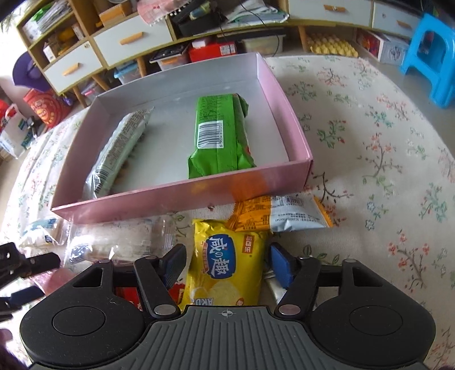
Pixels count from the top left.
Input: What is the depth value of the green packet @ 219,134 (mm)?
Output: I'd estimate 165 mm.
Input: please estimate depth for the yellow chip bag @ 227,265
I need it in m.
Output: Estimated at 0.117 m.
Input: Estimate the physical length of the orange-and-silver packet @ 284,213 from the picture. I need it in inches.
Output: Best guess, 3.0 in.
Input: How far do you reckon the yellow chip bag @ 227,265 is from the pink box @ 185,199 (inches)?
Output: It comes to 2.9 in.
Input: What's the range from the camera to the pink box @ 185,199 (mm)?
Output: Its depth is about 170 mm.
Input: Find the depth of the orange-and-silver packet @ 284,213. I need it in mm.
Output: About 154 mm from the camera.
